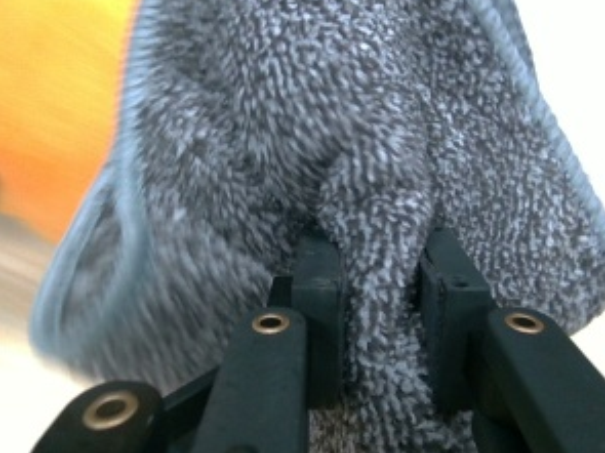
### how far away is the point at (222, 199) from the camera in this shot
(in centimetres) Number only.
9.1

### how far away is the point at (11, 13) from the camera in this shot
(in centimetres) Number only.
9.9

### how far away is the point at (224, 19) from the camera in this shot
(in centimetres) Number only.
9.0

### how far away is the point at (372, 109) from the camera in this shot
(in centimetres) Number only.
8.7

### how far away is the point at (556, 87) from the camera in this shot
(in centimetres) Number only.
23.6

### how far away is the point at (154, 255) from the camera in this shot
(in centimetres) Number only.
9.2

